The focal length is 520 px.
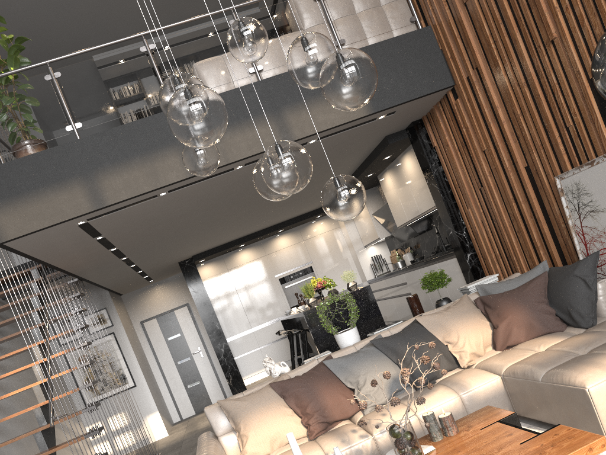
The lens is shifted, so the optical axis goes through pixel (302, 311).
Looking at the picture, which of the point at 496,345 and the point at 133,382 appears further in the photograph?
the point at 133,382

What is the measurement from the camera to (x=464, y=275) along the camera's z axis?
589cm

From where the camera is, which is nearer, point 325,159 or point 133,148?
point 133,148

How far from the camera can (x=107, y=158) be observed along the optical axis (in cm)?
435

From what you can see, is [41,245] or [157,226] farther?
[157,226]

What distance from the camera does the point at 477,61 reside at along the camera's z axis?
4459mm

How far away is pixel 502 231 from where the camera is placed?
16.7ft

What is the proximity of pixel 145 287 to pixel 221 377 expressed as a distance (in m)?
2.26

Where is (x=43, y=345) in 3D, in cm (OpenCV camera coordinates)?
(-309, 39, 616)

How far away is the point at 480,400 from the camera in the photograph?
11.3ft

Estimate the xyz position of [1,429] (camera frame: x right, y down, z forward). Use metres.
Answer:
(-3.32, 1.29, 5.71)

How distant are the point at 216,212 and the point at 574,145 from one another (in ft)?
12.7

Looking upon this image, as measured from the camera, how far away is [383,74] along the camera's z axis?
480cm

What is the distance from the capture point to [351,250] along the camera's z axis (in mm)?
9479

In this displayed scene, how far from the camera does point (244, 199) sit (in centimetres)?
610

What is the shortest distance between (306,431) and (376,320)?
113 inches

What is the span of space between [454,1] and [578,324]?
293 cm

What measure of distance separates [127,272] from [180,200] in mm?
3110

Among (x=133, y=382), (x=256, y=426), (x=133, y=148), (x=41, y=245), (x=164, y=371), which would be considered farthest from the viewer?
(x=164, y=371)

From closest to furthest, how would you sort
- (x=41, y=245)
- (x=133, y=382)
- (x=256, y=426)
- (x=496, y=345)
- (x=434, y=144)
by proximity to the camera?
(x=256, y=426), (x=496, y=345), (x=41, y=245), (x=434, y=144), (x=133, y=382)

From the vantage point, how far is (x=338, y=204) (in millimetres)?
2593

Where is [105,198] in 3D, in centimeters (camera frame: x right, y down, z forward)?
(-165, -95, 433)

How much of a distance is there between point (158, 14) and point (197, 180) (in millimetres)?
4510
